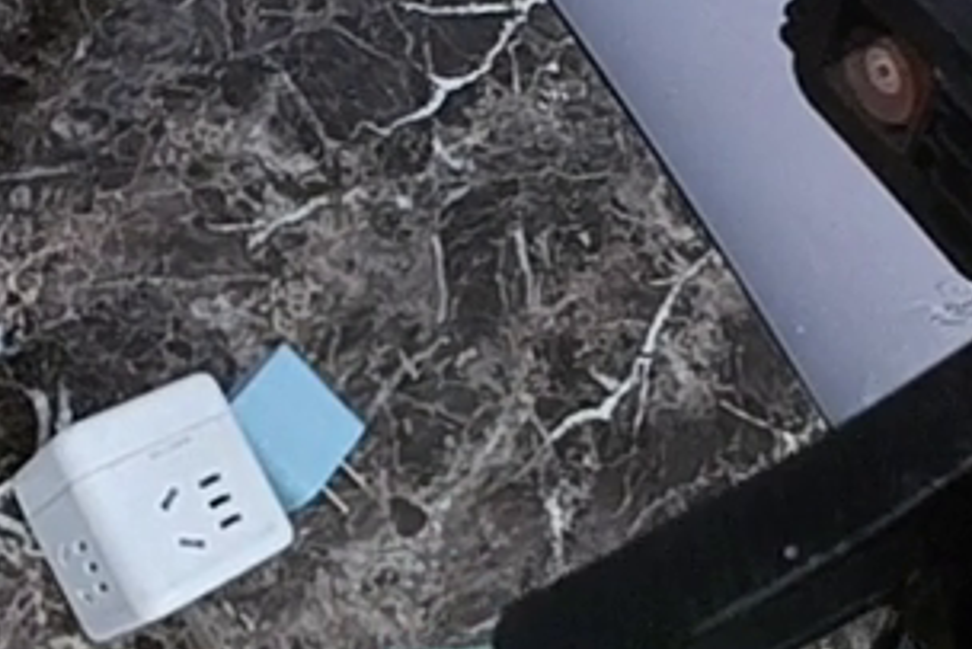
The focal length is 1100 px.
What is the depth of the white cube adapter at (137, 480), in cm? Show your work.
Actual size: about 5.6 cm
Edges: (103, 414), (197, 595)
Size in the image = sqrt((197 - 103)^2 + (595 - 414)^2) = 204 px
Depth = focal length * actual size / size in the image = 1100 * 5.6 / 204 = 30.2 cm
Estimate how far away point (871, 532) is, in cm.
8.8
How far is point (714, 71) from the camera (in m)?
0.65
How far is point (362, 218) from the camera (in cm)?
45.3
